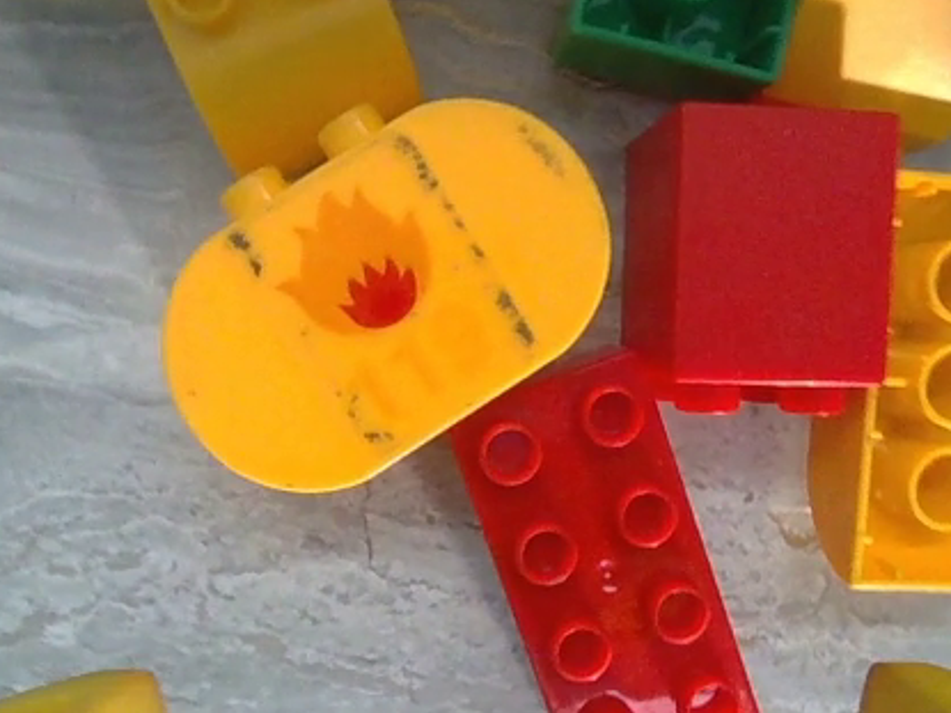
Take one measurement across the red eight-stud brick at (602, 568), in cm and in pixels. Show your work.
Real size: about 3.1 cm
Endpoints: (510, 602), (699, 533)
Apparent size = sqrt((699 - 510)^2 + (602 - 533)^2) = 201 px
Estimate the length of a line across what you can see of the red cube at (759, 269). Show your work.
Real size: about 4.6 cm
Endpoints: (756, 401), (764, 103)
Apparent size = sqrt((764 - 756)^2 + (401 - 103)^2) = 298 px
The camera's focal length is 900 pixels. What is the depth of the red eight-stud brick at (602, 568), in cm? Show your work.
Depth = focal length * real size / apparent size = 900 * 3.1 / 201 = 13.9 cm
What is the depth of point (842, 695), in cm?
16.4
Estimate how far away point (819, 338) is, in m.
0.12
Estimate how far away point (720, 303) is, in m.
0.12
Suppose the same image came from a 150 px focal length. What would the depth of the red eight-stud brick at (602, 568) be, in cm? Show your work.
Depth = focal length * real size / apparent size = 150 * 3.1 / 201 = 2.3 cm
